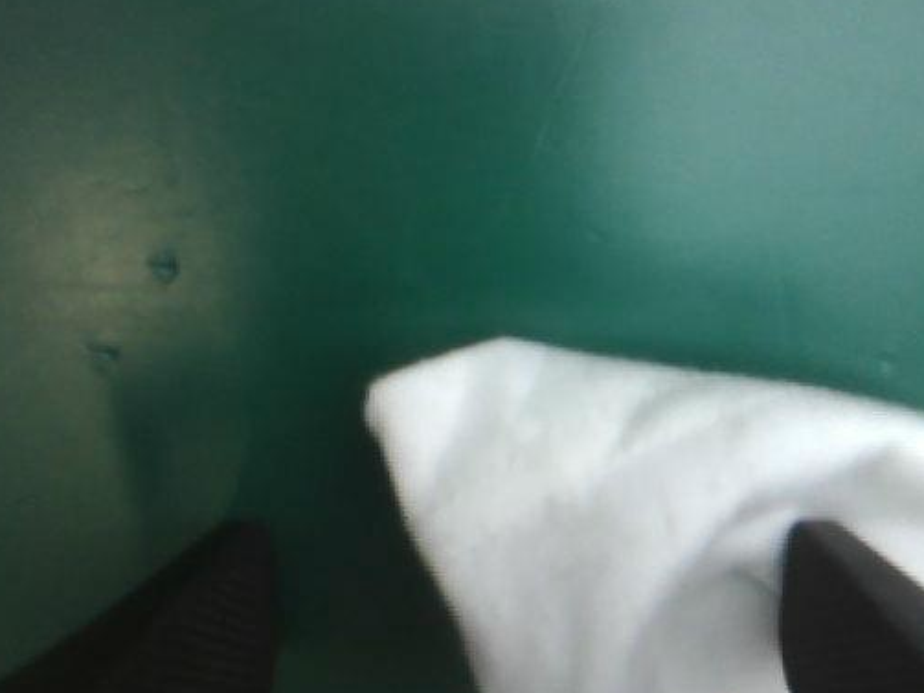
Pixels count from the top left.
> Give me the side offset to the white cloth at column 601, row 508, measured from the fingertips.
0.8 centimeters right to line up with the white cloth.
